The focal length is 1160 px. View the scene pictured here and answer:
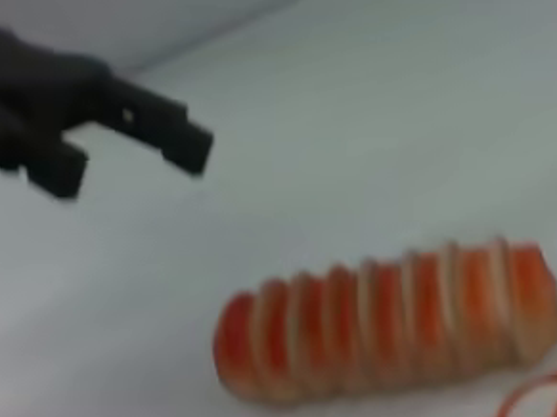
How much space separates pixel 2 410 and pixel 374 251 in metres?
0.194

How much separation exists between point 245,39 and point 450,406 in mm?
504

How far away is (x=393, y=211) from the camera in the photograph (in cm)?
60.4

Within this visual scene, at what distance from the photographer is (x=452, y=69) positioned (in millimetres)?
728

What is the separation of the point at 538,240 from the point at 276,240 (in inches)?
5.80

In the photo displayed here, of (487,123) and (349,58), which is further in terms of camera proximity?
(349,58)

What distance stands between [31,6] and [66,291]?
313 millimetres

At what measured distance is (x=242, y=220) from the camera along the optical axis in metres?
0.650

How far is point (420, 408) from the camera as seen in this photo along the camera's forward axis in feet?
1.529

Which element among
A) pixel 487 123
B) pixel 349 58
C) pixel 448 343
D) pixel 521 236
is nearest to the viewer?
pixel 448 343

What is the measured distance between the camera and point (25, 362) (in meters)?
0.599

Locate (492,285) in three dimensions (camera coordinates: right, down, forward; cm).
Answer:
(8.3, 3.0, 44.9)

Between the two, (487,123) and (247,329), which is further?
(487,123)

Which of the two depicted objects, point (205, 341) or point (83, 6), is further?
point (83, 6)

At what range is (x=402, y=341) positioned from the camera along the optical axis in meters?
0.449

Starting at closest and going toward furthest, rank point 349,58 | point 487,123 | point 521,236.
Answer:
point 521,236 → point 487,123 → point 349,58

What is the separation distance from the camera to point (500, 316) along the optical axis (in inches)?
17.54

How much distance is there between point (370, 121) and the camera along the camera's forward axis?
0.706 m

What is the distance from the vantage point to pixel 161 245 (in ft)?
2.156

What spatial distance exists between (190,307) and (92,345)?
0.171 feet

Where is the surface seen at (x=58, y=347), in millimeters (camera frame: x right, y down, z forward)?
(-112, 70, 602)

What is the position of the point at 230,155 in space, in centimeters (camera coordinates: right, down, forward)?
(-3.0, -3.3, 73.0)

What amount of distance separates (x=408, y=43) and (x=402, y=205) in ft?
0.716
